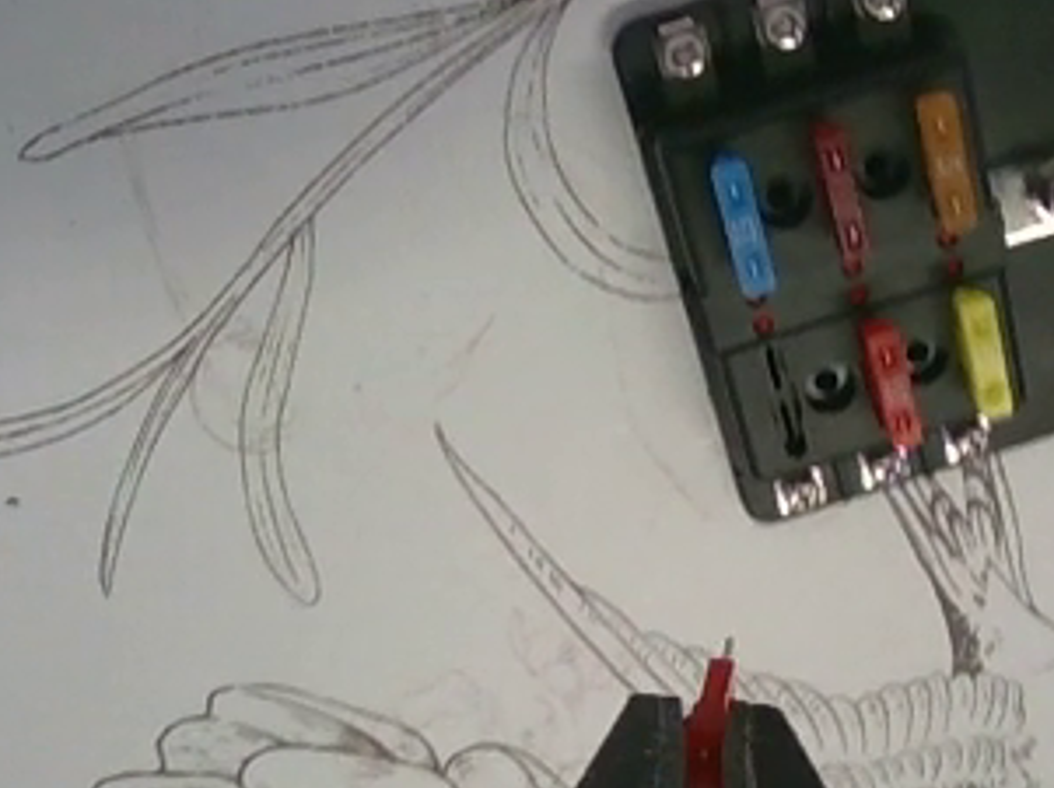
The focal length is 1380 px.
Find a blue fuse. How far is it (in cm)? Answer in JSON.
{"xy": [730, 173], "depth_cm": 18.9}
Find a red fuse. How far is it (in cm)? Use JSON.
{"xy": [877, 337], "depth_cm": 20.3}
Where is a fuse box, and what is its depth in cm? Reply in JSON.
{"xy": [870, 145], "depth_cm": 19.8}
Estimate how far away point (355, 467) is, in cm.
23.0
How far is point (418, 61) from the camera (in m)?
0.203
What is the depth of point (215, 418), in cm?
22.3
